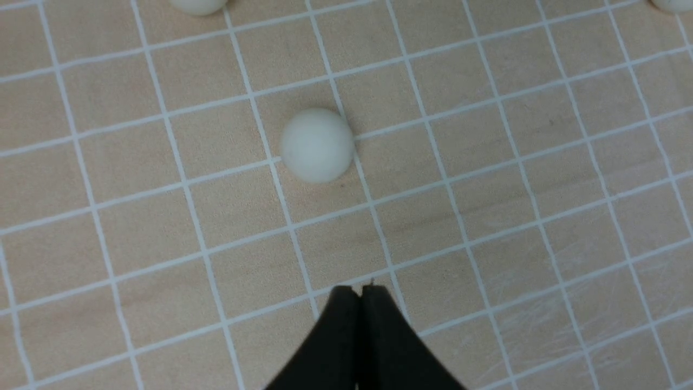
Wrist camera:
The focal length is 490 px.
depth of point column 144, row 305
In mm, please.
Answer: About 255 mm from the camera.
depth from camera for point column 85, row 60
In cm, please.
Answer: The camera is 26.9 cm from point column 85, row 60.
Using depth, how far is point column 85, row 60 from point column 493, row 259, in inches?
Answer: 10.0 in or so.
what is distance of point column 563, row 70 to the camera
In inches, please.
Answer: I'd estimate 12.3 in.
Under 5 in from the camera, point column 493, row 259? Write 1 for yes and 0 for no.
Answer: 0
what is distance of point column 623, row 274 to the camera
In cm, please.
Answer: Roughly 29.9 cm.
